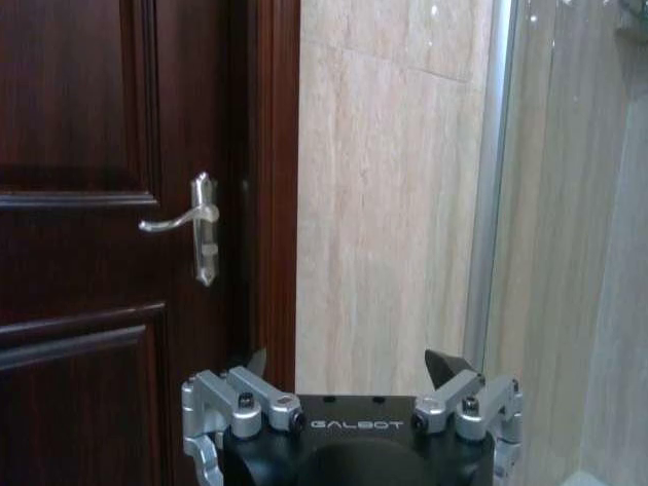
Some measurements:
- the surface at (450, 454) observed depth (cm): 12.1
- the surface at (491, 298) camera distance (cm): 82.1
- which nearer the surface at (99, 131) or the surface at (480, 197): surface at (99, 131)
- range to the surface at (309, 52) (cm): 57.4
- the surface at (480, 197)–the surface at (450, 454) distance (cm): 76.6
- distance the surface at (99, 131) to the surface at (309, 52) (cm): 34.4
